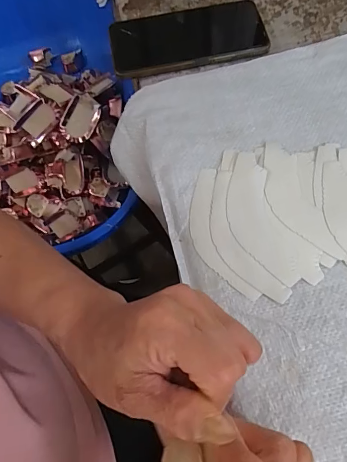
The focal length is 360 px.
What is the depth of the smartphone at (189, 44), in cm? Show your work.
Opposite edges: (112, 53), (265, 26)
Actual span parallel to the image plane: about 16.4 cm
Apparent span = sqrt((265 - 112)^2 + (53 - 26)^2) = 155 px
Depth = focal length * actual span / apparent span = 360 * 16.4 / 155 = 38.1 cm
